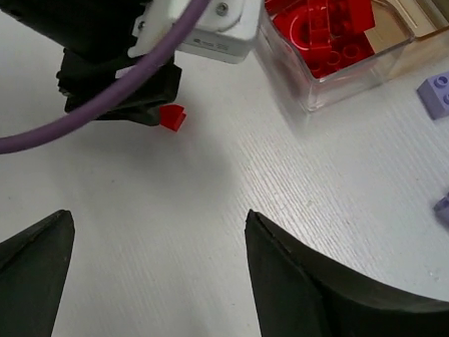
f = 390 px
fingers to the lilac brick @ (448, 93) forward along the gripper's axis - 17.2 centimetres
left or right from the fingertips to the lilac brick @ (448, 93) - Right
